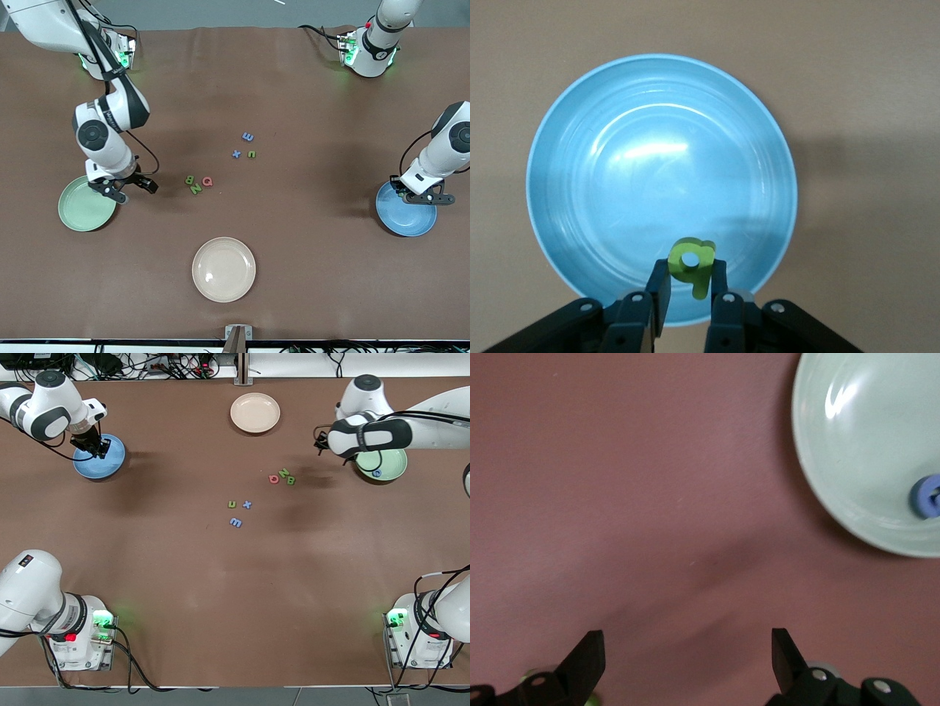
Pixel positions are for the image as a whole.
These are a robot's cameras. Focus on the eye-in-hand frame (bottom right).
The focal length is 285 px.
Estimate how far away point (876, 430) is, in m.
0.206
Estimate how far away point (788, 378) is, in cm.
20.5
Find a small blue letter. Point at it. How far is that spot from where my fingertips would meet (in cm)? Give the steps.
Where the fingertips would meet: pixel (687, 634), depth ≈ 16.4 cm
Small blue letter: pixel (928, 495), depth ≈ 20.6 cm
Forward = object depth − fingertip depth = 20.6 − 16.4 = 4.2 cm
Right of the fingertips ≈ 17.3 cm
Down from the fingertips ≈ -8.5 cm
Total distance = √(forward² + right² + down²) = √(4.2² + 17.3² + (-8.5)²) = 19.7 cm
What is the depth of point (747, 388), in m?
0.206
